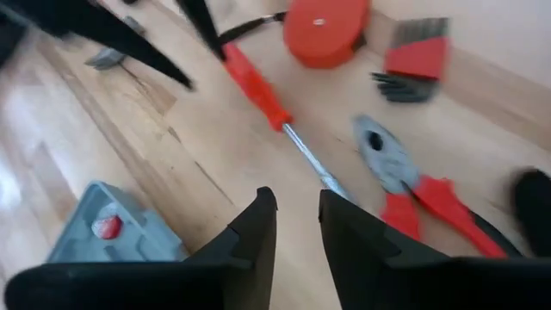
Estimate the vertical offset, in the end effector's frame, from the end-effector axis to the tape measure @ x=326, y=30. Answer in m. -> It's 0.069 meters up in the gripper's frame.
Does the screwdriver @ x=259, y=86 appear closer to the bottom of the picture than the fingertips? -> No.
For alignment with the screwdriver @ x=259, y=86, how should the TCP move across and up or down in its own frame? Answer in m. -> Shift 0.021 meters left and 0.031 meters up.
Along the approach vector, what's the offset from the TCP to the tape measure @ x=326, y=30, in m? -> It's 0.119 meters.
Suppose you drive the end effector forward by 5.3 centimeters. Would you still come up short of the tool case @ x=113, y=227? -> yes
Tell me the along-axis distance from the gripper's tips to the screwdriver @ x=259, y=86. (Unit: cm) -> 11.6 centimeters in the pointing direction.
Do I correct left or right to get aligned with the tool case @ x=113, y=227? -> From what I can see, left.
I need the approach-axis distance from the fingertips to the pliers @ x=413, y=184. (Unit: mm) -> 48 millimeters along the approach axis.
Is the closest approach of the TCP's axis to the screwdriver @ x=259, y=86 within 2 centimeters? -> no
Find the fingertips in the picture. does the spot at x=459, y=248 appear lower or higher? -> The spot at x=459, y=248 is lower in the picture.
